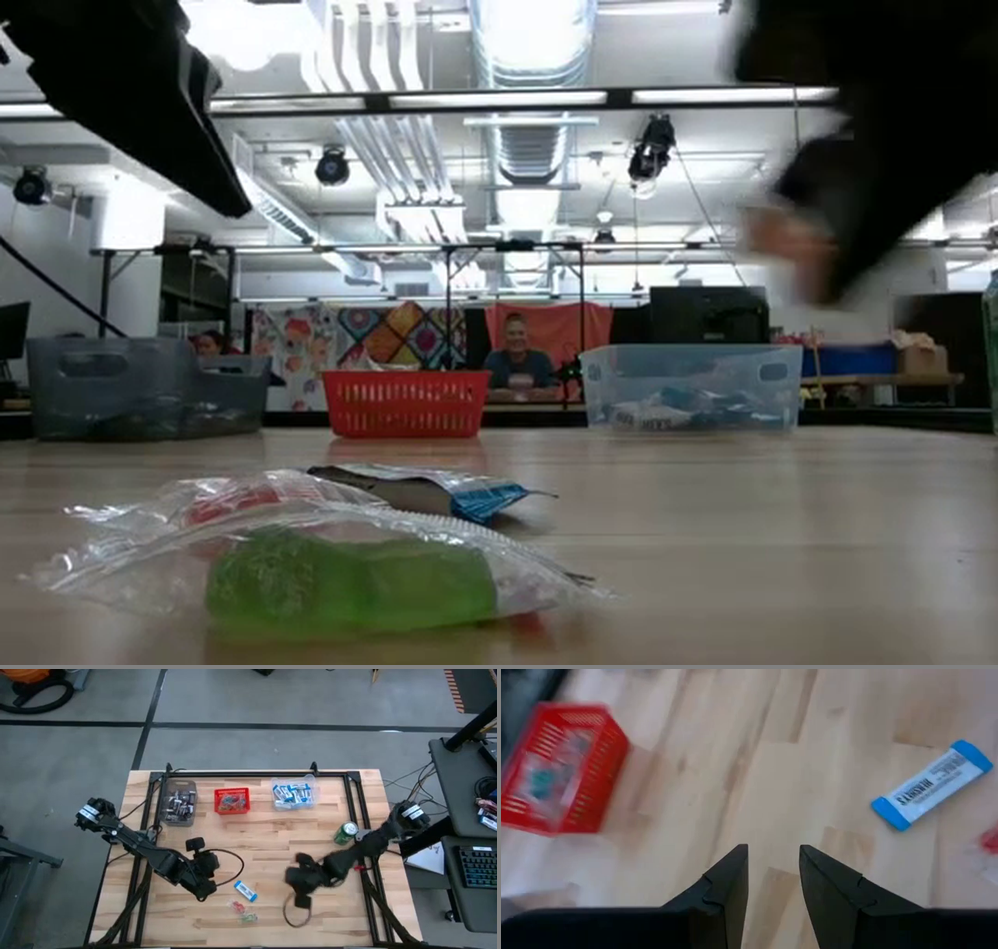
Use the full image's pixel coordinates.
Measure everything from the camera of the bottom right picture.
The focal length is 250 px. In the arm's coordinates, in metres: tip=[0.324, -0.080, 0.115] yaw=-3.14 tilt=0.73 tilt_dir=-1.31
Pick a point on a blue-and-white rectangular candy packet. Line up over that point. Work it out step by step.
Blue-and-white rectangular candy packet: pixel (930, 784)
Going straight down, the gripper lands at: (794, 879)
Error right in the picture: about 0.117 m
Error up in the picture: about 0.071 m
Picture right, in the arm's axes = (cos(yaw), sin(yaw)) = (cos(-3.14), sin(-3.14)) = (-1.000, -0.002)
Picture up, in the arm's axes = (-sin(yaw), cos(yaw)) = (0.002, -1.000)
Move = error right * picture right + error up * picture up = 0.117 * (-1.000, -0.002) + 0.071 * (0.002, -1.000) = (-0.117, -0.071) m
Target = tip + move = (0.324, -0.080) + (-0.117, -0.071) = (0.207, -0.151) m
Distance to move = sqrt((-0.117)^2 + (-0.071)^2) = 0.137 m
Lined up before the move (within 0.02 m)? 0.137 >= 0.02, so no
